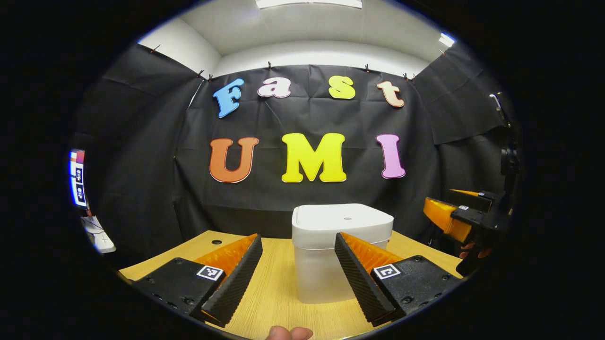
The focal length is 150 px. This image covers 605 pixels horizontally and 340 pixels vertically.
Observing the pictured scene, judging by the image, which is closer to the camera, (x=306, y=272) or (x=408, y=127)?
(x=306, y=272)

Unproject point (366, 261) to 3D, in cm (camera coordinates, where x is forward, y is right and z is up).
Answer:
(8.8, 5.0, -7.5)

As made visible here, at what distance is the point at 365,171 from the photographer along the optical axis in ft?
2.559

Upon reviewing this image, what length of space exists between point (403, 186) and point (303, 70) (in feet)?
3.516

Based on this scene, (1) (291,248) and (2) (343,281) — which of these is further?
(1) (291,248)

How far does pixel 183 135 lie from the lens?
2.310 feet

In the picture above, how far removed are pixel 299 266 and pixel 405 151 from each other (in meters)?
0.891

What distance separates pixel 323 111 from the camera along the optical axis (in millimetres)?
814

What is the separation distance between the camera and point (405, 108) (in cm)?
75.2

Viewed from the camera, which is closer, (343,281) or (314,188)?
(343,281)

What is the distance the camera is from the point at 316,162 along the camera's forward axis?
0.774 metres

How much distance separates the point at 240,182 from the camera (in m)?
0.744

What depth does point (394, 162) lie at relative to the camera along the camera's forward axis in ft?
2.480

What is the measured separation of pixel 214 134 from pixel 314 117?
1.972ft

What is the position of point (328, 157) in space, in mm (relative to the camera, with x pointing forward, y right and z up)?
(781, 147, 97)

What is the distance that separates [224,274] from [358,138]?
2.894ft

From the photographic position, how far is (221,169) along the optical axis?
2.452ft
